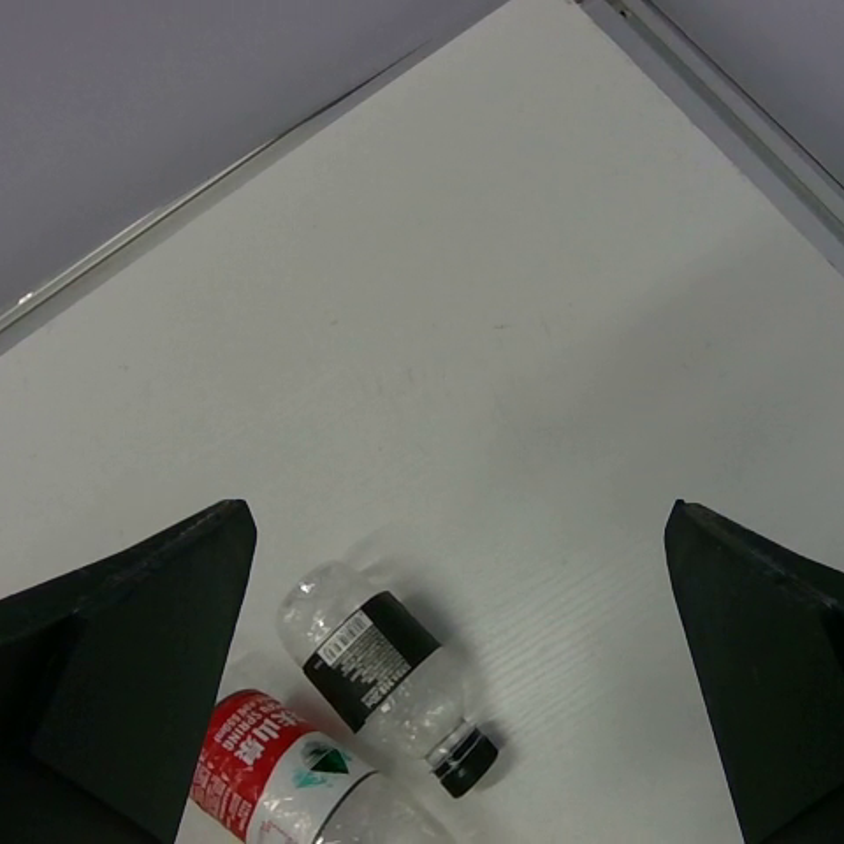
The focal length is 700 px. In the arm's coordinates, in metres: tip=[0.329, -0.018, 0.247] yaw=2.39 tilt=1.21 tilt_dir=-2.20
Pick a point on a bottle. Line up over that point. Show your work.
Bottle: at (364, 651)
Spot straight below the gripper: (601, 604)
Error right in the picture ~ -0.111 m
Error up in the picture ~ -0.025 m
Picture right, in the arm's axes = (cos(yaw), sin(yaw)) = (cos(2.39), sin(2.39)) = (-0.731, 0.683)
Picture up, in the arm's axes = (-sin(yaw), cos(yaw)) = (-0.683, -0.731)
Move = error right * picture right + error up * picture up = -0.111 * (-0.731, 0.683) + (-0.025) * (-0.683, -0.731) = (0.098, -0.058) m
New position = tip + move = (0.329, -0.018) + (0.098, -0.058) = (0.427, -0.076) m
Distance to move = sqrt(0.098**2 + (-0.058)**2) = 0.114 m
Lined up before moving (within 0.02 m)? 0.114 >= 0.02, so no
